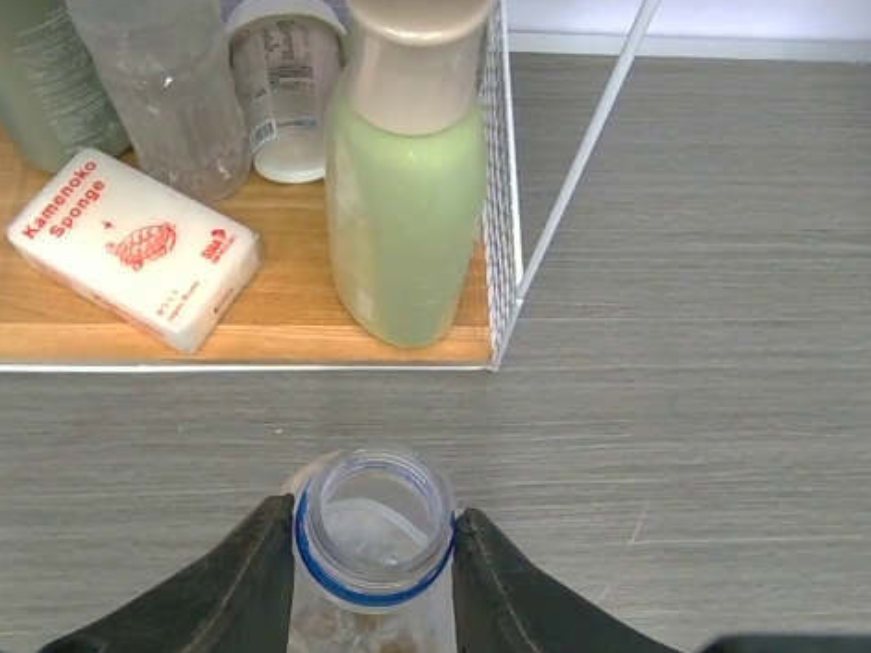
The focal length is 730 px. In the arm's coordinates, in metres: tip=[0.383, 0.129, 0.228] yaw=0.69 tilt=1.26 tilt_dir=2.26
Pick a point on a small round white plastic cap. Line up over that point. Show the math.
Small round white plastic cap: at (413, 39)
Going straight down, the gripper lands at: (371, 523)
Offset right in the picture ≈ 0.009 m
Offset up in the picture ≈ 0.154 m
Picture right, in the arm's axes = (cos(yaw), sin(yaw)) = (cos(0.69), sin(0.69)) = (0.771, 0.637)
Picture up, in the arm's axes = (-sin(yaw), cos(yaw)) = (-0.637, 0.771)
Move = offset right · picture right + offset up · picture up = 0.009 · (0.771, 0.637) + 0.154 · (-0.637, 0.771) = (-0.091, 0.124) m
Goal = tip + move = (0.383, 0.129) + (-0.091, 0.124) = (0.292, 0.253) m
Length of the move = √((-0.091)² + 0.124²) = 0.154 m
Lined up before moving (within 0.02 m)? 0.154 ≥ 0.02, so no
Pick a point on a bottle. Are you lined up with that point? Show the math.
Bottle: at (405, 130)
Going straight down, the gripper lands at: (371, 523)
Offset right in the picture ≈ 0.009 m
Offset up in the picture ≈ 0.155 m
Picture right, in the arm's axes = (cos(yaw), sin(yaw)) = (cos(0.69), sin(0.69)) = (0.771, 0.637)
Picture up, in the arm's axes = (-sin(yaw), cos(yaw)) = (-0.637, 0.771)
Move = offset right · picture right + offset up · picture up = 0.009 · (0.771, 0.637) + 0.155 · (-0.637, 0.771) = (-0.092, 0.125) m
Goal = tip + move = (0.383, 0.129) + (-0.092, 0.125) = (0.291, 0.254) m
Length of the move = √((-0.092)² + 0.125²) = 0.155 m
Lined up (within 0.02 m)? 0.155 ≥ 0.02, so no
